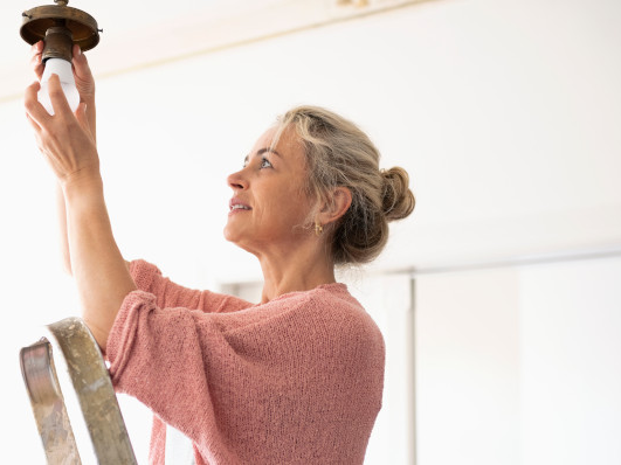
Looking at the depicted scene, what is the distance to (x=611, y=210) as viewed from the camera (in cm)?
215

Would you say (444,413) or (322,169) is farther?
(444,413)

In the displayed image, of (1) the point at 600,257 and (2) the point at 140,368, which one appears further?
(1) the point at 600,257

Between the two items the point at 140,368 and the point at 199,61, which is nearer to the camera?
the point at 140,368

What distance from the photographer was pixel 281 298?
41.3 inches

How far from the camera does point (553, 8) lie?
235cm

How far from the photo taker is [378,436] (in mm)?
2441

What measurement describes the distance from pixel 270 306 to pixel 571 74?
1.60 meters

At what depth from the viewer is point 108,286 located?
0.79 metres

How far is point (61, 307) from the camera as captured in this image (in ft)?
9.77

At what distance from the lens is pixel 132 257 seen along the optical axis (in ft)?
9.30

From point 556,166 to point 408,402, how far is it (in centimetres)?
78

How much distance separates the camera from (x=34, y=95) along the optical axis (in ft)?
2.62

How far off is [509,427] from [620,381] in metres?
0.32

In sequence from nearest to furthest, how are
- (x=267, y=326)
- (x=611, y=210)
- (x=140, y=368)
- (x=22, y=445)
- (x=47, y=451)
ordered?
1. (x=47, y=451)
2. (x=140, y=368)
3. (x=267, y=326)
4. (x=611, y=210)
5. (x=22, y=445)

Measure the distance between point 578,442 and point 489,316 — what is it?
1.33 feet

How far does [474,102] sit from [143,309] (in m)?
1.80

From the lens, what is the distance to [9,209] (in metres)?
3.20

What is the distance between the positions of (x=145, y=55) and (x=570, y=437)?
195 cm

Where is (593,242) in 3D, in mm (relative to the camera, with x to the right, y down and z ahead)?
(727, 26, 2160)

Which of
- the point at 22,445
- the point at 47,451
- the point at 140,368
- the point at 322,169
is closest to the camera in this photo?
the point at 47,451

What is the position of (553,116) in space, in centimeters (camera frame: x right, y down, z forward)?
(66, -32, 228)

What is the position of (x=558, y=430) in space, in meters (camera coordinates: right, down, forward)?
(0.66, 0.53, 2.23)
